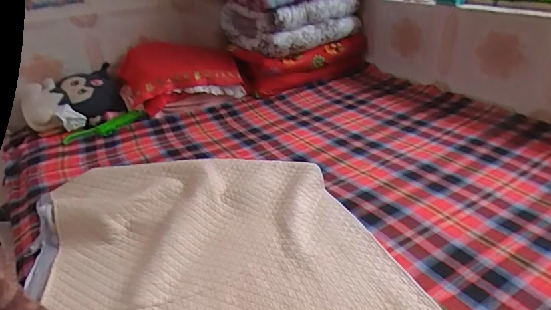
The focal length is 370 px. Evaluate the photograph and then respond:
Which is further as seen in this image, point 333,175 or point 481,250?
point 333,175

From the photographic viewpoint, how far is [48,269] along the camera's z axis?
3.082ft

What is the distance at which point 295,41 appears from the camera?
6.005 ft

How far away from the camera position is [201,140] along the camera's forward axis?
1522mm

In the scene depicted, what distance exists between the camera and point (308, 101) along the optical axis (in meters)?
1.783

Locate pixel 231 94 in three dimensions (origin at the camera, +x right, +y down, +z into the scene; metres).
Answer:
(-0.206, -0.288, 1.756)

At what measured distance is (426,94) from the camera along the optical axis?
67.98 inches

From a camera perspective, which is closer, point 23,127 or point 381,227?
point 381,227

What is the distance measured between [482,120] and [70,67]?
1.746 m

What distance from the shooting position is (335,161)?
1.291 meters

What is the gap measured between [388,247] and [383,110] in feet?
2.780

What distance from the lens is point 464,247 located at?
3.074ft

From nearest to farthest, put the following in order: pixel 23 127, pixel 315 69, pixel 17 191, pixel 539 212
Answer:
pixel 539 212 < pixel 17 191 < pixel 23 127 < pixel 315 69

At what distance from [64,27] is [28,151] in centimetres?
56.2

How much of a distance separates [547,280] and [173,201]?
3.176ft

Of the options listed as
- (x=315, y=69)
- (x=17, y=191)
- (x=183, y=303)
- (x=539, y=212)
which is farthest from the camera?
(x=315, y=69)

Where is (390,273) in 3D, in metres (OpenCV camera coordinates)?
(0.271, 0.279, 0.871)

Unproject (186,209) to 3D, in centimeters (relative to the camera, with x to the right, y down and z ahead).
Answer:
(-25.4, 15.5, 105.9)

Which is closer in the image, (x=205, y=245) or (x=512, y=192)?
(x=205, y=245)

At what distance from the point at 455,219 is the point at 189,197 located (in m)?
0.754

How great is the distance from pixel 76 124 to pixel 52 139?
107 mm

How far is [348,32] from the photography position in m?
2.007

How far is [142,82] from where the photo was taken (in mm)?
1623
